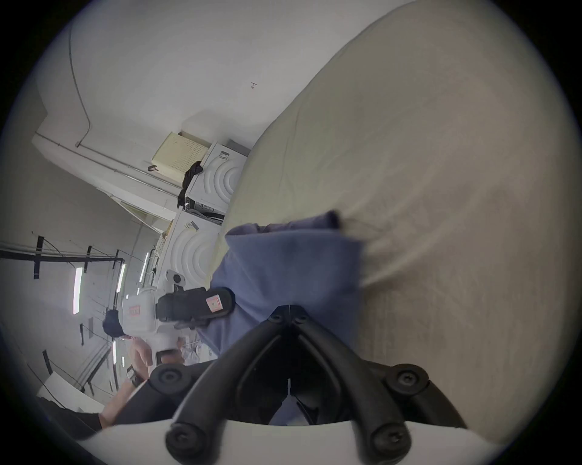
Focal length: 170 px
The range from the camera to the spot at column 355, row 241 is 13.0 cm.
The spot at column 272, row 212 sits 32.0 cm from the camera.
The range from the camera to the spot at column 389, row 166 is 12.3 cm.
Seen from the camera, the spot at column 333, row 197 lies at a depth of 17.7 cm.
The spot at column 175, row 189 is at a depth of 174.8 cm.
